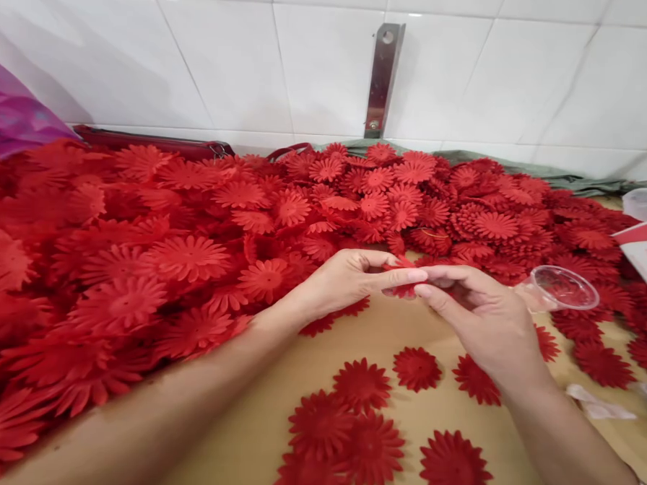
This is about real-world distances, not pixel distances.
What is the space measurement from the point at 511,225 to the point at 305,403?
0.384 metres

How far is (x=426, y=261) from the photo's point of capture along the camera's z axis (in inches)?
13.16

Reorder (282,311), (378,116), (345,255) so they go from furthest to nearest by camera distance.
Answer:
1. (378,116)
2. (345,255)
3. (282,311)

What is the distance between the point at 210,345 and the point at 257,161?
1.371ft

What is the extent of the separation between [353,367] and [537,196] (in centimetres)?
43.6

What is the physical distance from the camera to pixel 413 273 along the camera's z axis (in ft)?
0.635

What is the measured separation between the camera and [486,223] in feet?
1.006

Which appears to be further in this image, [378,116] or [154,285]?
[378,116]

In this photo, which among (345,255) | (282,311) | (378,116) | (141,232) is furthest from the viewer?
(378,116)

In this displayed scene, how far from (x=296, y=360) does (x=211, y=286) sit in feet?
0.446

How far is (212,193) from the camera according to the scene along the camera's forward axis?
0.298 m

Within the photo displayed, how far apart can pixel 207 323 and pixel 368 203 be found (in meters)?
0.267

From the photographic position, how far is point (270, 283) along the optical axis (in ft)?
0.786

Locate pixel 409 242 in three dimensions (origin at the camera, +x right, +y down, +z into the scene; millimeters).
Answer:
(137, 0, 345)

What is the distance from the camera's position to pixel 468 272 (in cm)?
18.6

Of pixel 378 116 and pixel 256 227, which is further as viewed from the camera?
pixel 378 116

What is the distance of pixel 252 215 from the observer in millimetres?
292

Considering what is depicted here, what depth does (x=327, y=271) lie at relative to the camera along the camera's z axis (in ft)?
0.712

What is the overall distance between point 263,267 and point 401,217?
0.673ft

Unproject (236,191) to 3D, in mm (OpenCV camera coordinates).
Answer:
(-107, -84, 305)

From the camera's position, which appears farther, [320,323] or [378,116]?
[378,116]

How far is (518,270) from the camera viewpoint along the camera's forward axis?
282 mm

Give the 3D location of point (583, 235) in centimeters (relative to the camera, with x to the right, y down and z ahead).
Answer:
(39.8, -1.4, 29.2)
